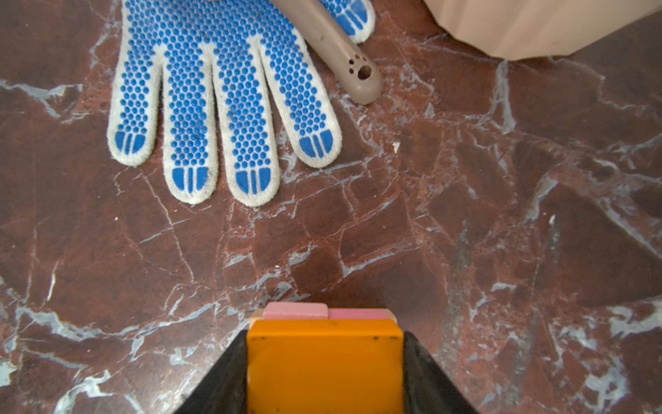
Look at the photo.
Input: What's the distance between the pink blocks at pixel (297, 311) and the spot at pixel (142, 302)? Reply in plain English.
Output: roughly 9 centimeters
Input: What's the distance between the orange block at pixel (324, 372) and the spot at pixel (293, 80)? Reply in plain English.
Output: roughly 13 centimeters
Input: What's the distance between the spot at pixel (386, 167) and the spot at pixel (221, 234)? Reply in plain English.
Output: roughly 10 centimeters
Input: What's the distance between the spot at pixel (163, 80) and the spot at pixel (224, 125)? Reply in plain English.
Output: roughly 4 centimeters
